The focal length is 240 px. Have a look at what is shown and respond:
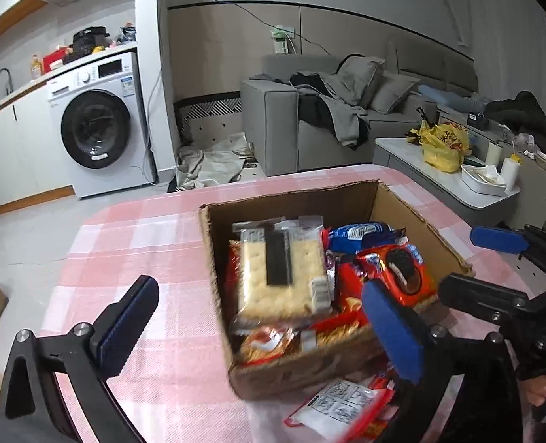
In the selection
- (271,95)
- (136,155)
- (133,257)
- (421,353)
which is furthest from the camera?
(136,155)

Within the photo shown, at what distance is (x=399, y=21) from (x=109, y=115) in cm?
345.9

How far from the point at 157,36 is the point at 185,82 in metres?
0.809

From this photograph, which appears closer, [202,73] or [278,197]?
[278,197]

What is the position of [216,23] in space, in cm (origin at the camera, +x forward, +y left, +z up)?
(172.5, 52.3, 189.7)

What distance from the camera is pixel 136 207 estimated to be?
502 millimetres

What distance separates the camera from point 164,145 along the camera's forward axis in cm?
173.2

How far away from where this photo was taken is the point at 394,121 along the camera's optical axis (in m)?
1.737

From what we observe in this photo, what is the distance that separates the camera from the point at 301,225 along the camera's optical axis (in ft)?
0.758

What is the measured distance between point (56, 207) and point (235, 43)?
2308 mm

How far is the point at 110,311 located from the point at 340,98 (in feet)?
6.670

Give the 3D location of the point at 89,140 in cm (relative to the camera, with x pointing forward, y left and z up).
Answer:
(144.8, 144.4, 62.1)

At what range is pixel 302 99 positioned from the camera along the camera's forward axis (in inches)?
59.48

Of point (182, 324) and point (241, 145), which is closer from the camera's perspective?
point (182, 324)

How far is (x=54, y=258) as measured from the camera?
109.5 centimetres

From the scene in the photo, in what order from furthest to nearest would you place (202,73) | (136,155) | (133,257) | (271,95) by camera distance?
(202,73), (136,155), (271,95), (133,257)

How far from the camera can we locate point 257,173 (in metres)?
1.920

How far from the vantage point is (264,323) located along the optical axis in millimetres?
183

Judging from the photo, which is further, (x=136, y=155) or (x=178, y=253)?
(x=136, y=155)

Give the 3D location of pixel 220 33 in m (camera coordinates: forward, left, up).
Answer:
(1.803, 0.482, 1.807)

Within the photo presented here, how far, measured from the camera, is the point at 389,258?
23.2 centimetres

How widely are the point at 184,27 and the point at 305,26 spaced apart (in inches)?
48.28

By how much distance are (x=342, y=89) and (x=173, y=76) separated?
1.601 metres
